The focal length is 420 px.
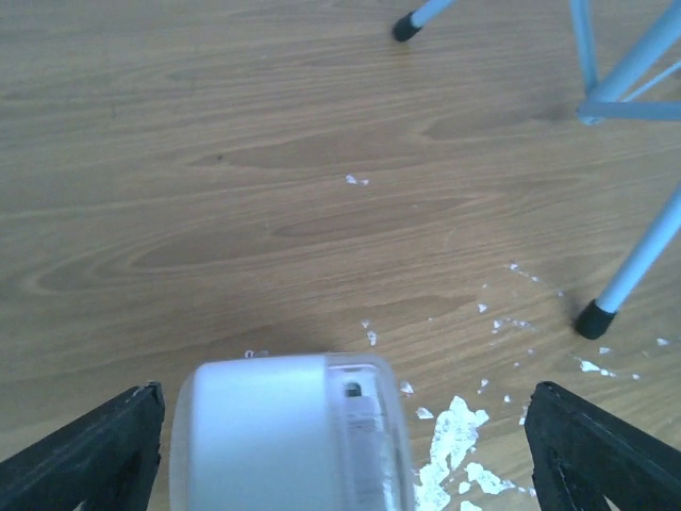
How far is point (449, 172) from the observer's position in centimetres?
34.3

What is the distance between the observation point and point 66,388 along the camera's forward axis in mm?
247

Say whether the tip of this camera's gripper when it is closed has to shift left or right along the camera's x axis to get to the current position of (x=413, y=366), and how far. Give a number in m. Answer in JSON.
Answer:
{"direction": "right", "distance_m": 0.049}

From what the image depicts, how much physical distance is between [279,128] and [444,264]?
17.1cm

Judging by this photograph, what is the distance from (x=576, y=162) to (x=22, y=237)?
17.21 inches

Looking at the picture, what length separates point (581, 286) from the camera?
31.6 cm

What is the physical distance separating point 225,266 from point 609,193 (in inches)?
12.76

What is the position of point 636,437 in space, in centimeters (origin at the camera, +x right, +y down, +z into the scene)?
(4.8, 2.9, 6.7)

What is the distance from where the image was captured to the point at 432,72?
38.7cm

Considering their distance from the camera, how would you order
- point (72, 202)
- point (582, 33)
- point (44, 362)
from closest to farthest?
point (44, 362), point (72, 202), point (582, 33)

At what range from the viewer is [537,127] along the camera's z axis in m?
0.376

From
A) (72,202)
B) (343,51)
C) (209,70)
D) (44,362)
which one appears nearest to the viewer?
(44,362)

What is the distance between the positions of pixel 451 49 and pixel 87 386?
0.413m

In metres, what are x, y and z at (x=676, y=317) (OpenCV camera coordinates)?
(0.257, 0.044, 0.315)

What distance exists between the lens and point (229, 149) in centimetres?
32.7

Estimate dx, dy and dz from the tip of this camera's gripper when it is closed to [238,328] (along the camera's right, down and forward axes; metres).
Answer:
(-0.066, 0.011, 0.178)

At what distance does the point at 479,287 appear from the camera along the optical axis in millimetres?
305

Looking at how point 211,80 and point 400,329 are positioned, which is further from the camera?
point 211,80

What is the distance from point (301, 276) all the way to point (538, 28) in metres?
0.372

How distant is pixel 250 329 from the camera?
0.274 metres

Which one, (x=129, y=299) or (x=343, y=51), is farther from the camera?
(x=343, y=51)

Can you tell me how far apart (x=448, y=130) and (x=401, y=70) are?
0.247 feet

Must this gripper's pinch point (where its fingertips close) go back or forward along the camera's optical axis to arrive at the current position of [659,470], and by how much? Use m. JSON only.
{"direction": "back", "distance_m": 0.036}

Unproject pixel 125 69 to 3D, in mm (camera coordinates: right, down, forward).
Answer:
(-179, -159, 346)

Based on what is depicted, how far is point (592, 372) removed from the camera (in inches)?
11.41

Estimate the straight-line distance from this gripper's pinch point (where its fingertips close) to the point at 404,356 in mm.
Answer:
191
